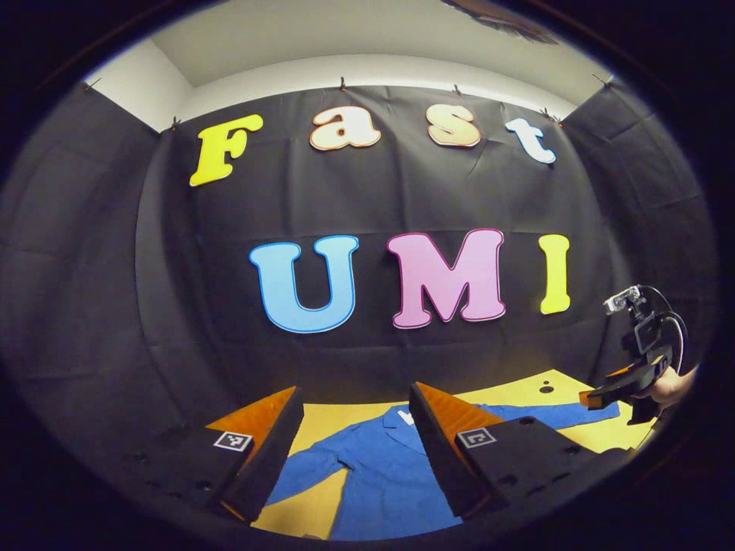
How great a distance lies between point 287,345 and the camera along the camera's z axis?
67.5cm

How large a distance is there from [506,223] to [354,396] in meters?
0.754

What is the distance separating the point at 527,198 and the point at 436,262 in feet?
1.246

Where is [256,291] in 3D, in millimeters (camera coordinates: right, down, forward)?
(-317, 50, 649)

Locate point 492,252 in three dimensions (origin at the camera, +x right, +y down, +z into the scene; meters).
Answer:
(0.350, -0.076, 0.617)

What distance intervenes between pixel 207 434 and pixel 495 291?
28.37 inches

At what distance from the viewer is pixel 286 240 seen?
2.061ft

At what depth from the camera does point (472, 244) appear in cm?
61.8

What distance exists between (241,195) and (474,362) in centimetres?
91.1

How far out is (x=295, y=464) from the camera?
13.56 inches

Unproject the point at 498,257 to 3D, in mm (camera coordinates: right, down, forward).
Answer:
(373, -60, 622)

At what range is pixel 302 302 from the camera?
652mm

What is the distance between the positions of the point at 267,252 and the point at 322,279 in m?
0.176

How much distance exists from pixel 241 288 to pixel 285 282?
0.491 feet

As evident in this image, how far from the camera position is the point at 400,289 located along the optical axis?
64.2 cm

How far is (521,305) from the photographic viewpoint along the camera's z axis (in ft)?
2.089

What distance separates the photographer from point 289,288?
63.9 cm

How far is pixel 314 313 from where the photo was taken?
2.128ft
